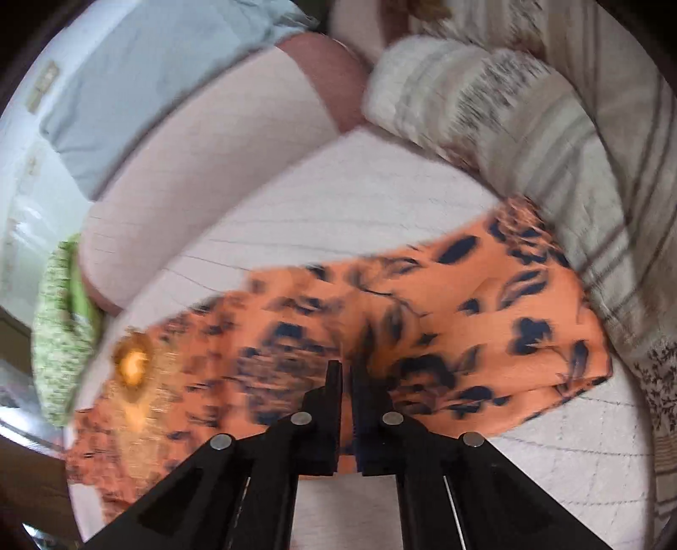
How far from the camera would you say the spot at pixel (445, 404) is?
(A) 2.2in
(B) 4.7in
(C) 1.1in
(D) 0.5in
(B)
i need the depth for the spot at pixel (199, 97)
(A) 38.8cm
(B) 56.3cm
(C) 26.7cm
(C)
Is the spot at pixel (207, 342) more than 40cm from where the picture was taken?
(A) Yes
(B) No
(B)
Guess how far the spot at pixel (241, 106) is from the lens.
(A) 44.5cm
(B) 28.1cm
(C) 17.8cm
(B)
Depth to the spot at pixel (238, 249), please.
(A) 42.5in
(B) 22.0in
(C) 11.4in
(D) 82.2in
(C)
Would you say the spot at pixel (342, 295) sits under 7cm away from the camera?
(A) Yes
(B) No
(B)
